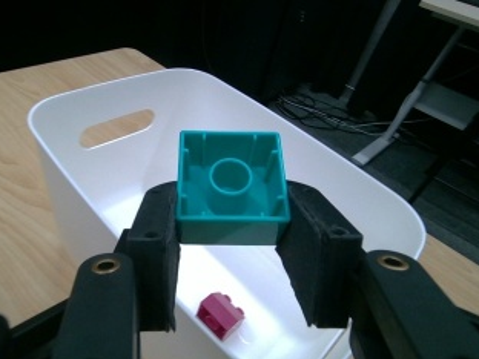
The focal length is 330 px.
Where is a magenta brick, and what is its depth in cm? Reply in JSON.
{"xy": [221, 313], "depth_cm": 27.1}
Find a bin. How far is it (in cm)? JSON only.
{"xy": [69, 123], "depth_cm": 27.5}
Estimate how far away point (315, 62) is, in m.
2.053
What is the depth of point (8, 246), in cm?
32.0
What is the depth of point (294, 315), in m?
0.314
